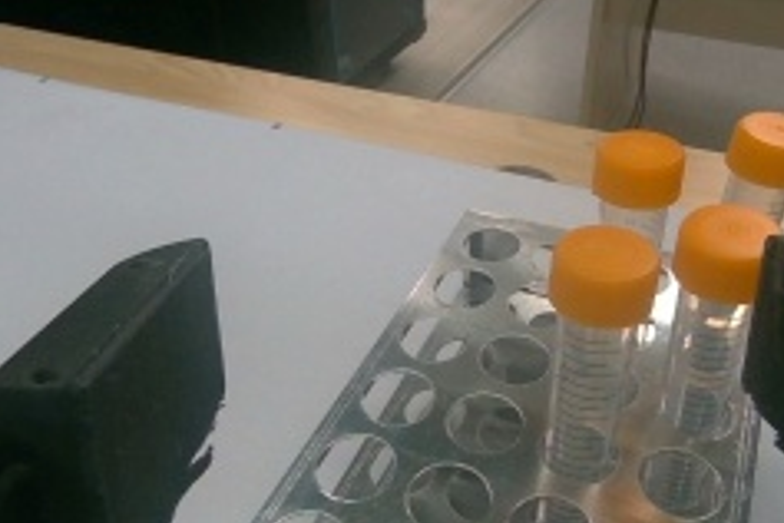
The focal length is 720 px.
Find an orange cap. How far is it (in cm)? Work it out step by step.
Position in the image: (607, 263)
Endpoints: (550, 276), (656, 276)
Apparent size = 656 − 550 = 106 px
Physical size ≈ 2.0 cm
Distance from the camera = focal length × physical size ÷ apparent size = 720 × 2.0 ÷ 106 = 13.6 cm
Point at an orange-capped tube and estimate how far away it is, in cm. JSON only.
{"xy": [719, 256], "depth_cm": 14.1}
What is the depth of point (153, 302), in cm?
8.2
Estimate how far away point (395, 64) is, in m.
2.156
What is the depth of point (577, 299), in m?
0.138
